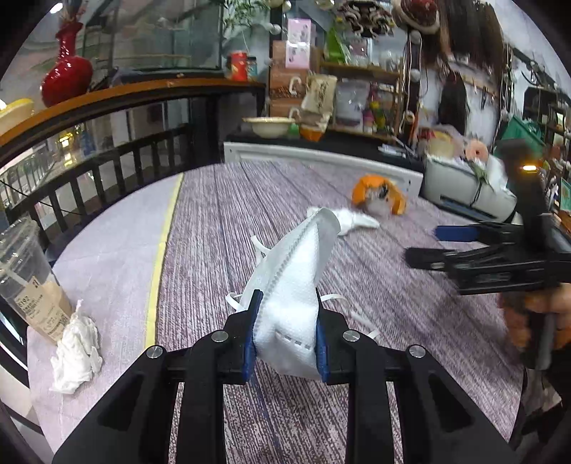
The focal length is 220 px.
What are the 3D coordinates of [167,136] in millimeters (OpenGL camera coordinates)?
(-757, 656, -1132)

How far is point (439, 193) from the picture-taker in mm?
610

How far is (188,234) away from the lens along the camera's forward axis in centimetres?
30.3

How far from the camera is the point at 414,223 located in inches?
13.91

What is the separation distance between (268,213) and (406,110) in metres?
0.904

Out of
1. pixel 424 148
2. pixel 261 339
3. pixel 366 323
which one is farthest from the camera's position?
pixel 424 148

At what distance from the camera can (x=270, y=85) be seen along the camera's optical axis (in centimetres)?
87.3

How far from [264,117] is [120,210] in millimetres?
913

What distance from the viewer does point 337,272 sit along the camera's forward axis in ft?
0.823

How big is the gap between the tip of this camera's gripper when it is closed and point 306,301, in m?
0.032

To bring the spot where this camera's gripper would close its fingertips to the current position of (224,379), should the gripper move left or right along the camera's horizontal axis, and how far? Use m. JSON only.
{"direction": "left", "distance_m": 0.021}

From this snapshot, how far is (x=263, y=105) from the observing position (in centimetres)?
100.8

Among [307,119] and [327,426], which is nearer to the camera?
[327,426]

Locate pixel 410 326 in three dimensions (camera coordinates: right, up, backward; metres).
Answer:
(0.126, -0.088, -0.185)

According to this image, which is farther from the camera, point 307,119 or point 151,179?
point 151,179

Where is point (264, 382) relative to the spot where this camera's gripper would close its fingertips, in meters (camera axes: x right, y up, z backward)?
(-0.016, -0.076, -0.014)

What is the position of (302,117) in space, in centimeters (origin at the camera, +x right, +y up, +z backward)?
(6.0, 46.9, -75.1)

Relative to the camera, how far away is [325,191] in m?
0.440

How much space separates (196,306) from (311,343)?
0.507 ft

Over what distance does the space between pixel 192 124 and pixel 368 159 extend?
116.3 centimetres

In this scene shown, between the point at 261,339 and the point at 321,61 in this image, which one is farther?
the point at 321,61

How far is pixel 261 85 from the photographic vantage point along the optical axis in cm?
92.0

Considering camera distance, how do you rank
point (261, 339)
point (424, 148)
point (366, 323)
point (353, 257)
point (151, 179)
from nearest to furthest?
point (261, 339)
point (366, 323)
point (353, 257)
point (424, 148)
point (151, 179)

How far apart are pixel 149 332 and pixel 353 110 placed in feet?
3.168

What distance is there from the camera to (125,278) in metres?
0.218

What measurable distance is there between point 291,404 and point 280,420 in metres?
0.016

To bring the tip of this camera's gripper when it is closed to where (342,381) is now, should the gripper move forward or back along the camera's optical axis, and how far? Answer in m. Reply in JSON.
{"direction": "back", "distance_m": 0.068}
